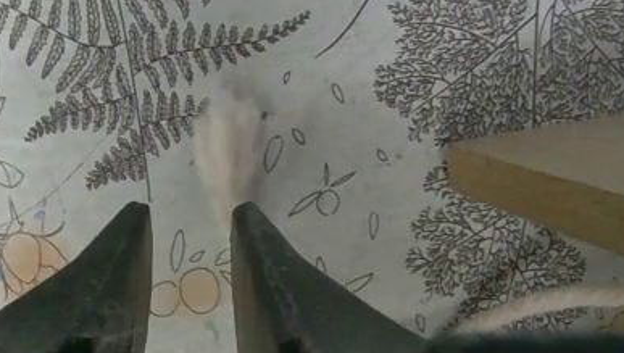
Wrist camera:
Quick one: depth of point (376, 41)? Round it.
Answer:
19 centimetres.
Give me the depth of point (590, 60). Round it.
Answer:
21 centimetres.
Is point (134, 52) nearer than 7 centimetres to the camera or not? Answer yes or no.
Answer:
No.
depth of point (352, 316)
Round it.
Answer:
9 centimetres.
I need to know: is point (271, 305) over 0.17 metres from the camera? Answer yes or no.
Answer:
No.
